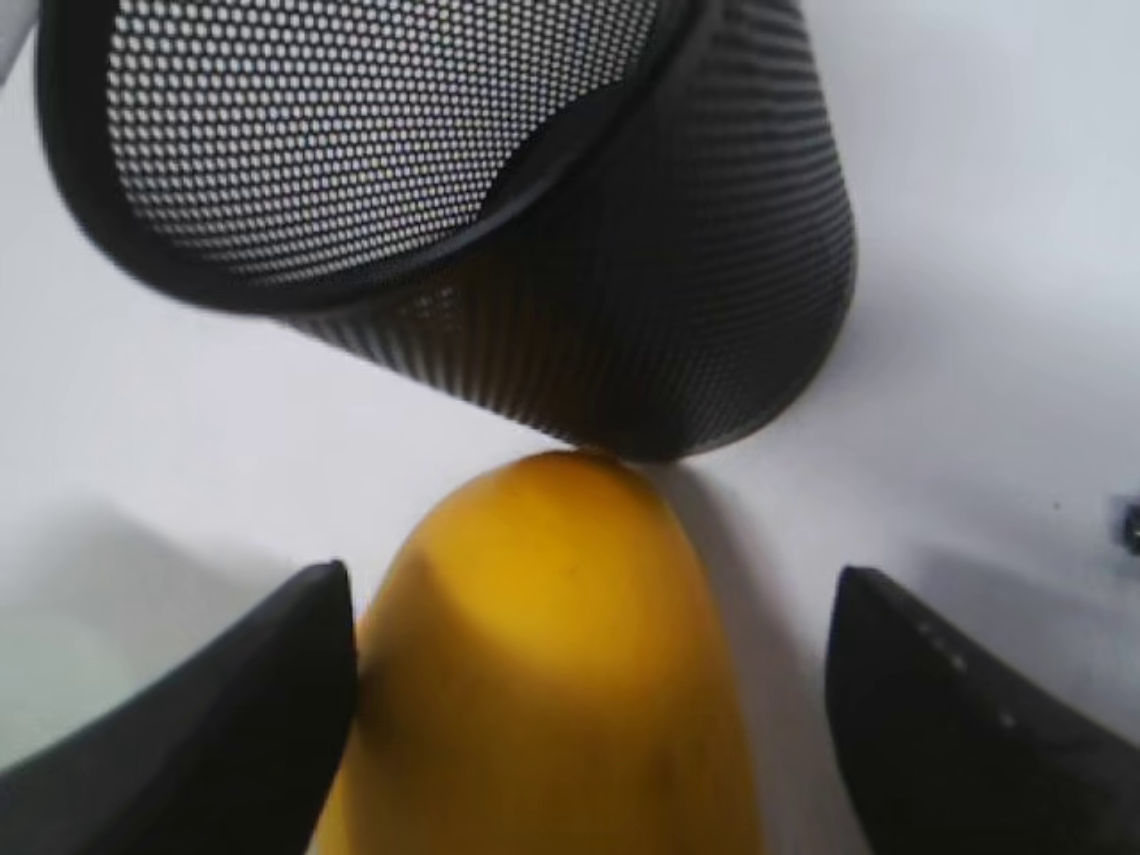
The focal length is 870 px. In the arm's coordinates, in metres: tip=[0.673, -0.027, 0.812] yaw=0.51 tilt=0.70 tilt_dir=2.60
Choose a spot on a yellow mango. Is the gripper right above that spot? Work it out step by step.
Yellow mango: pixel (553, 677)
Where the gripper would land: (589, 654)
Offset right in the image ≈ 0.001 m
Offset up in the image ≈ -0.002 m
Image right, in the arm's axes = (cos(yaw), sin(yaw)) = (cos(0.51), sin(0.51)) = (0.873, 0.488)
Image up, in the arm's axes = (-sin(yaw), cos(yaw)) = (-0.488, 0.873)
Move = offset right × image right + offset up × image up = 0.001 × (0.873, 0.488) + (-0.002) × (-0.488, 0.873) = (0.002, -0.001) m
Goal = tip + move = (0.673, -0.027) + (0.002, -0.001) = (0.675, -0.028) m
Length of the move = √(0.002² + (-0.001)²) = 0.002 m
Lined up (within 0.02 m)? 0.002 < 0.02, so yes
